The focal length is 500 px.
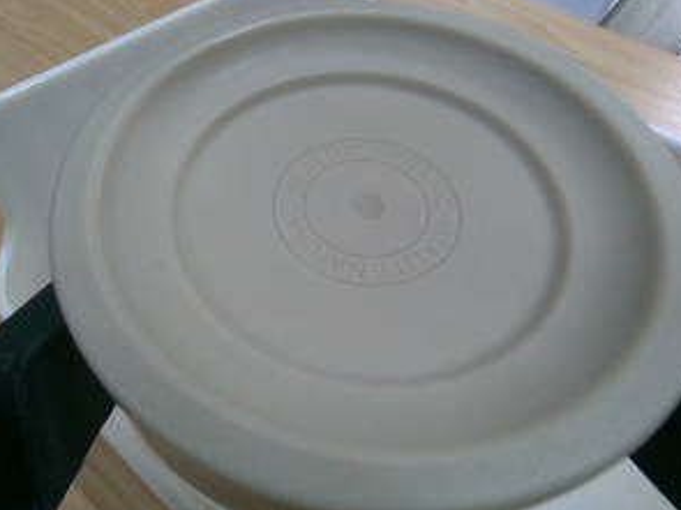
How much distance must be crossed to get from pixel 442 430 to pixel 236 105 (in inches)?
2.41

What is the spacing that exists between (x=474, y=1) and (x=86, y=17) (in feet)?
0.89

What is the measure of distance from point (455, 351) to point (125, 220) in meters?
0.05

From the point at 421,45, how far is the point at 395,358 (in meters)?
0.06

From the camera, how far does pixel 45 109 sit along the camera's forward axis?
0.415 ft

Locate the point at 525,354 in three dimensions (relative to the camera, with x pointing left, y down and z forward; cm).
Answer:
(-2.4, 1.3, 6.8)

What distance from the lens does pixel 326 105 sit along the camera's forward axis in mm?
89

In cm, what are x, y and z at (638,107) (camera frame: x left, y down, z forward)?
(-17.3, -8.7, 30.8)

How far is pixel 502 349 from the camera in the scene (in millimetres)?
69

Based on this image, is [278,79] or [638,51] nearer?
[278,79]

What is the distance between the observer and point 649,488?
175mm

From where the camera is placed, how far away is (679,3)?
1.83m

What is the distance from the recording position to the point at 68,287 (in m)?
0.06

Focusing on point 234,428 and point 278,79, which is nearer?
point 234,428

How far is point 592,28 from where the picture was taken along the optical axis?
36.1cm

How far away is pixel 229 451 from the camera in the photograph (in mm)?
54

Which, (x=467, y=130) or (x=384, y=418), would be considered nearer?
(x=384, y=418)

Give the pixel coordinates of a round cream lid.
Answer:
[375,243]

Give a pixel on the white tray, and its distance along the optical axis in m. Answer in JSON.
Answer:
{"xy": [17, 139], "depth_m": 0.125}
